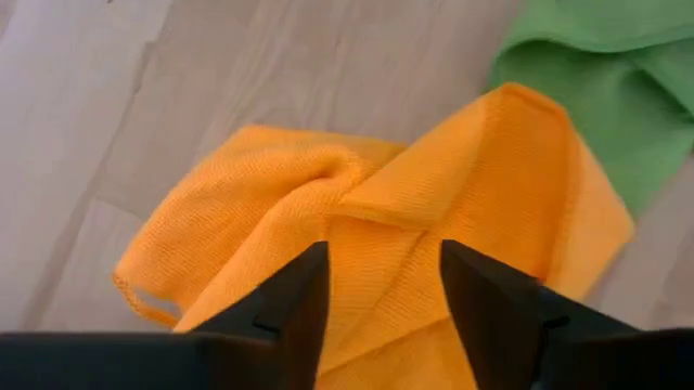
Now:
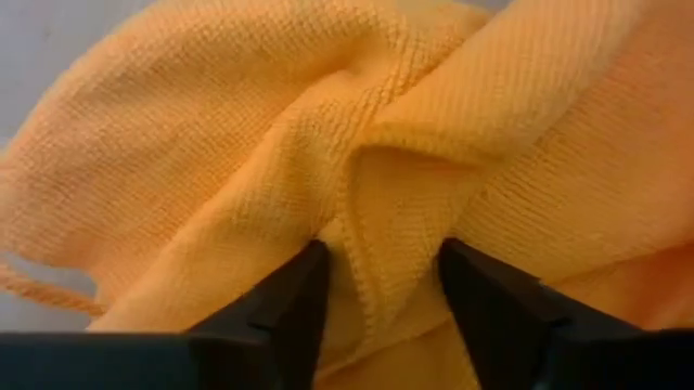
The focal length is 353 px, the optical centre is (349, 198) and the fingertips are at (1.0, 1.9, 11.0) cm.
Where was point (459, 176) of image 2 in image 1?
[398, 235]
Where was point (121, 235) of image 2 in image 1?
[195, 279]
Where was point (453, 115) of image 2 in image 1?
[387, 198]
